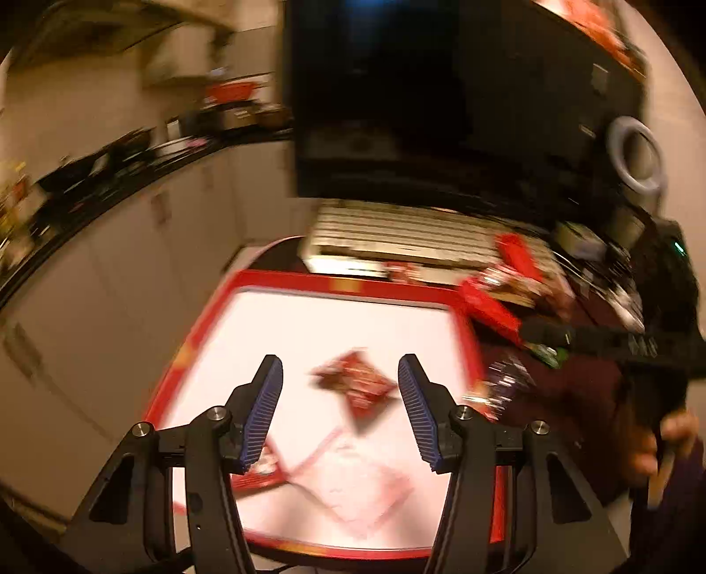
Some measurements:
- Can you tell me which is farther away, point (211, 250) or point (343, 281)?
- Point (211, 250).
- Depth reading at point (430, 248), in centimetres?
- Roughly 37.2 cm.
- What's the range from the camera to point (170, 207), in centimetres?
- Roughly 93.0 cm.
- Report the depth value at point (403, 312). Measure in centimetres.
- Roughly 29.7 cm.
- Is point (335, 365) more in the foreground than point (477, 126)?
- Yes.
